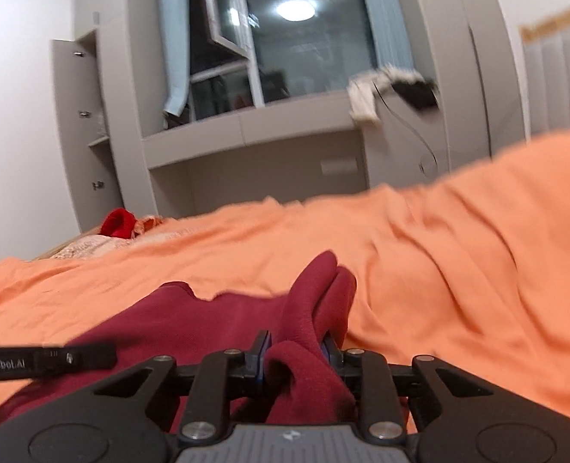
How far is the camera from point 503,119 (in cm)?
143.4

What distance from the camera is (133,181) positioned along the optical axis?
2.00 m

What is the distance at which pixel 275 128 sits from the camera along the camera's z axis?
1.76 metres

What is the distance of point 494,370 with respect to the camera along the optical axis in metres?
0.18

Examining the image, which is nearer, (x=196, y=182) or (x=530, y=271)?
(x=530, y=271)

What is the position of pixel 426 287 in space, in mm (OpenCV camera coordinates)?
(140, 54, 291)

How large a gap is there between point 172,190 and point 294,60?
143.5 cm

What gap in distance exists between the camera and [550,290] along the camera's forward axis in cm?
22.4

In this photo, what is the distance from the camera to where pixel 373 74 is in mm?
1714

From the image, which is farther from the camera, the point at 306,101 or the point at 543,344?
the point at 306,101

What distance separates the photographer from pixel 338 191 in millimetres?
2304

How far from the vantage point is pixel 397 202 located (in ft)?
1.60

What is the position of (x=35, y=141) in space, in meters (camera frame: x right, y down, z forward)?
(-1.623, -0.638, 1.556)

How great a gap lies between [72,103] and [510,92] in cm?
287.9

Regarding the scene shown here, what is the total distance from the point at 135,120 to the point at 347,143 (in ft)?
4.83

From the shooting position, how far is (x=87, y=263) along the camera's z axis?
63.8 cm

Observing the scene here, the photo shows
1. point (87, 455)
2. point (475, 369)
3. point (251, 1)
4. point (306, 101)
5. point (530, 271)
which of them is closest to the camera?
point (87, 455)

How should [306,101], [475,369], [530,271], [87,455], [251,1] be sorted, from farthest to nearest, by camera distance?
[251,1], [306,101], [530,271], [475,369], [87,455]

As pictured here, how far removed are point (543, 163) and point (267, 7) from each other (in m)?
2.71

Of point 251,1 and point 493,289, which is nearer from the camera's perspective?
point 493,289

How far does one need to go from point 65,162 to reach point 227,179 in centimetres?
124.4

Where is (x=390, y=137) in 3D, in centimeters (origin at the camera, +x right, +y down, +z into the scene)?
(57.0, -52.4, 162.9)

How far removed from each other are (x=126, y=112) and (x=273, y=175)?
3.847 feet
